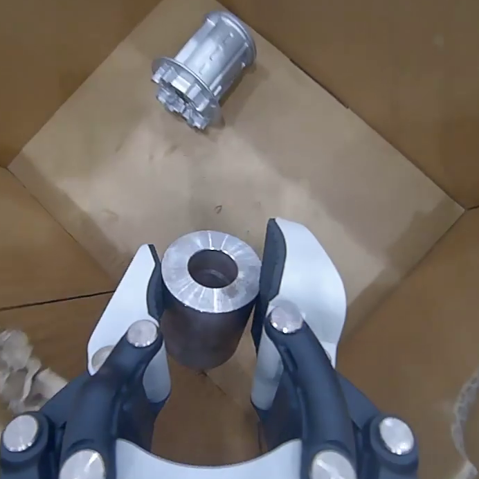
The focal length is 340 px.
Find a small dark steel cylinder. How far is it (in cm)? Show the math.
Location: (210, 271)
Edge pixels: (209, 368), (211, 230)
Apparent span = sqrt((211 - 209)^2 + (368 - 230)^2) = 138 px
Actual span ≈ 5.2 cm
Distance from the camera = focal length * actual span / apparent span = 340 * 5.2 / 138 = 12.8 cm
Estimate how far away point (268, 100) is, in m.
0.250
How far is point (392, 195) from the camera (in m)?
0.238
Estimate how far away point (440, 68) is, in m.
0.173
